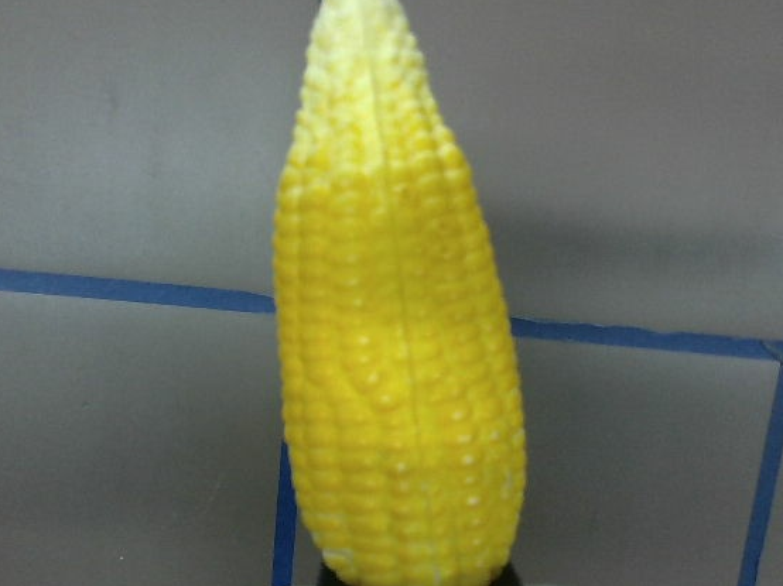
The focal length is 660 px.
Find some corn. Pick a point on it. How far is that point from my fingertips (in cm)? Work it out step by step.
Where the fingertips would meet: pixel (408, 559), depth ≈ 16.0 cm
Corn: pixel (402, 381), depth ≈ 11.5 cm
Ahead = object depth - fingertip depth = 11.5 - 16.0 = -4.5 cm
Right of the fingertips ≈ -0.5 cm
Down from the fingertips ≈ -4.7 cm
Straight-line distance = √(ahead² + right² + down²) = √((-4.5)² + (-0.5)² + (-4.7)²) = 6.5 cm
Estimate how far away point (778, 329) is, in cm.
31.7
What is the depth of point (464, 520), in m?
0.119
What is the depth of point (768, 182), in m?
0.305
